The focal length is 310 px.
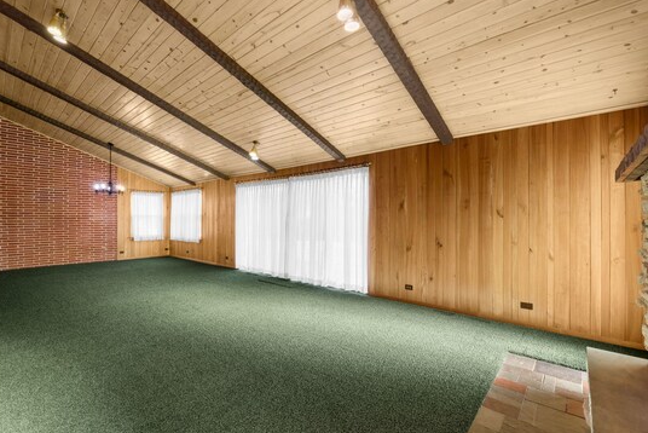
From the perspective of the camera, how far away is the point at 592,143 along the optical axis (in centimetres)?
343

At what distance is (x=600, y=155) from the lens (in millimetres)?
3402

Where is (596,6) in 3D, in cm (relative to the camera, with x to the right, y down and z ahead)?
(185, -144, 228)

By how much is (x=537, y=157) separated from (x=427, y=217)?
1.40 metres

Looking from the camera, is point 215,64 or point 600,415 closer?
point 600,415

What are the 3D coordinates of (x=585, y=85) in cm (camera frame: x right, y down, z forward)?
(236, -120, 303)

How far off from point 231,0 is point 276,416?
10.5 feet

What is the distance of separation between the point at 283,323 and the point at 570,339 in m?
3.00

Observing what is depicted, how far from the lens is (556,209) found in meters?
3.62

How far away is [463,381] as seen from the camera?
2.45 m

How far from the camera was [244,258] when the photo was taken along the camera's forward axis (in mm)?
7078

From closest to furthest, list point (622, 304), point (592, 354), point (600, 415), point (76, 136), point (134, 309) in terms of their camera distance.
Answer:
point (600, 415)
point (592, 354)
point (622, 304)
point (134, 309)
point (76, 136)

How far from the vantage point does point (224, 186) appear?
7.64 metres

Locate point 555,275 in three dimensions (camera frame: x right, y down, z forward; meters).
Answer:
(2.52, 0.64, 3.64)

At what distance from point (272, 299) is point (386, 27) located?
376 cm

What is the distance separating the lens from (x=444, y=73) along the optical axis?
305 centimetres

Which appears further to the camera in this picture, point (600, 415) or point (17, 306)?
point (17, 306)

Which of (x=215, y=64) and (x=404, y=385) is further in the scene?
(x=215, y=64)

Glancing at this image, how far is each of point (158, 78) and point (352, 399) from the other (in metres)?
4.14

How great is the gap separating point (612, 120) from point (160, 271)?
7.68 metres

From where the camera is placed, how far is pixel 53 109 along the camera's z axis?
17.8 ft

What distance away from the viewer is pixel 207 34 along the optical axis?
9.91ft

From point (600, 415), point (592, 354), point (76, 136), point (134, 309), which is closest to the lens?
point (600, 415)
